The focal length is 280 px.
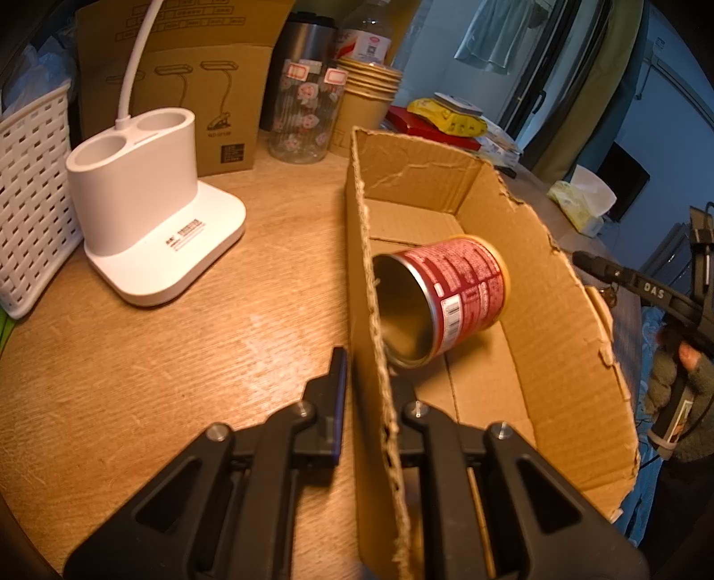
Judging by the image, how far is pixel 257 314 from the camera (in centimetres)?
13.9

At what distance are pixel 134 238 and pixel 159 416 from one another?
10.4 cm

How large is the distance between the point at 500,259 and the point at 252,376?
136 millimetres

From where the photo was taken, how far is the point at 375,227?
0.21m

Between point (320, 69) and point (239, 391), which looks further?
point (320, 69)

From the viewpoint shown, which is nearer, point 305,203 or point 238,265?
point 238,265

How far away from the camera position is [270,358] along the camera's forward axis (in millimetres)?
126

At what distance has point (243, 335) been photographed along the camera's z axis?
0.13 metres

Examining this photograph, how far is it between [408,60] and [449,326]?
2.49m

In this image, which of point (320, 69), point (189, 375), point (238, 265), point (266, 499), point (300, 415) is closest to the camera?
point (266, 499)

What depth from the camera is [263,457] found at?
0.06 meters

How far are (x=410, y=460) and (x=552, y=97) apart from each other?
1419 mm

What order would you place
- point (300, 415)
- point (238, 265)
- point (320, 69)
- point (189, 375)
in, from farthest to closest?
point (320, 69), point (238, 265), point (189, 375), point (300, 415)

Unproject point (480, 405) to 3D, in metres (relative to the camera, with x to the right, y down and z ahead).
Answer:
(0.072, 0.068, 0.134)

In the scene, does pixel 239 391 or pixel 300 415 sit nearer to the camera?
pixel 300 415

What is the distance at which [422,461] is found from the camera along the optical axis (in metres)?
0.06

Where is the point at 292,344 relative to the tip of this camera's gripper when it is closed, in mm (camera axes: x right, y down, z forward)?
(-31, -6, 4)

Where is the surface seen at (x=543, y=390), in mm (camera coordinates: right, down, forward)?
(115, 63, 129)

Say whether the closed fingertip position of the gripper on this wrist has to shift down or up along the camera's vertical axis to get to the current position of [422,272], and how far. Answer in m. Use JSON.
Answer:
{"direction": "up", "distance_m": 0.041}

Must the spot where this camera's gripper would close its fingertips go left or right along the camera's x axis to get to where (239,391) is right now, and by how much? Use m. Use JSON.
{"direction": "left", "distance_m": 0.053}

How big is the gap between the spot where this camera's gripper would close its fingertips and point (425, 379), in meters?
0.04

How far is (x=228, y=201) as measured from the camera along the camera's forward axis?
0.558 ft

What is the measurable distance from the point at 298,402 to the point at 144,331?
98 millimetres

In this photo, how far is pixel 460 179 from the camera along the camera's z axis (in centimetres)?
22.1

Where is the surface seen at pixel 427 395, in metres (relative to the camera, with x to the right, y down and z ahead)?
(0.038, 0.056, 0.131)

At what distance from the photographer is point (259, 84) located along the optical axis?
166 millimetres
